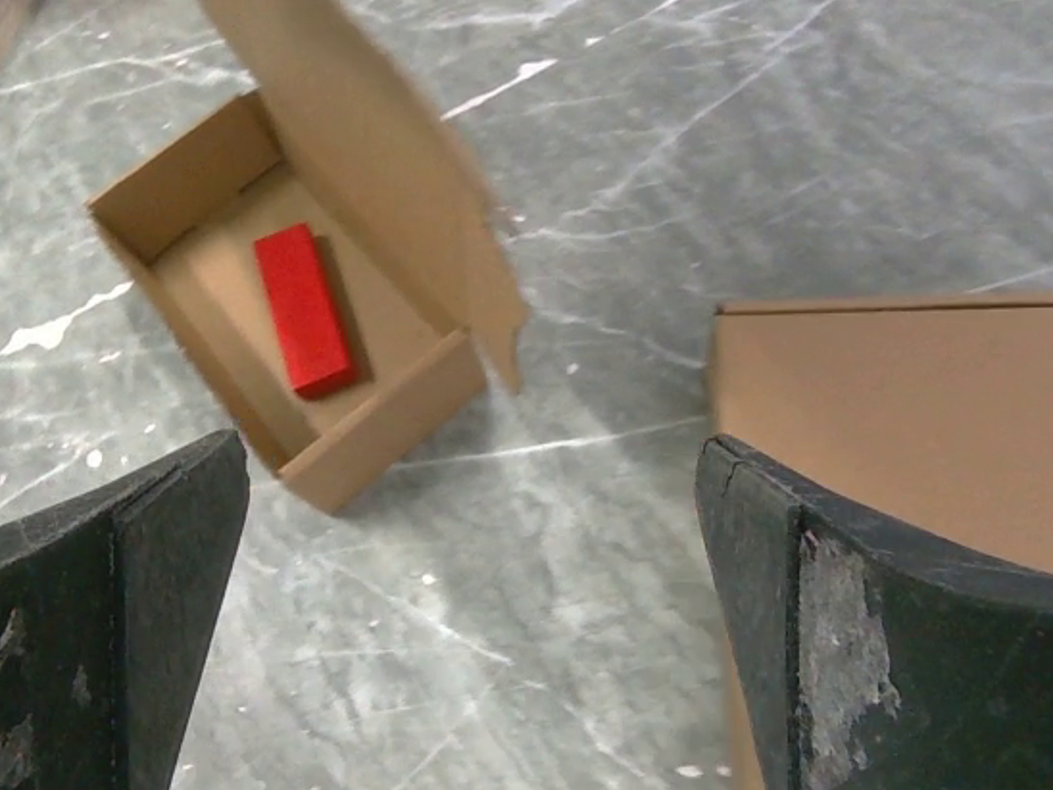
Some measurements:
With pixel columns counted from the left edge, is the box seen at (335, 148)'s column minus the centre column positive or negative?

negative

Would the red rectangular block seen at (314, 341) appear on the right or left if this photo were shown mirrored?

right

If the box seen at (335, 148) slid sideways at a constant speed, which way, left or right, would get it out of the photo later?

right

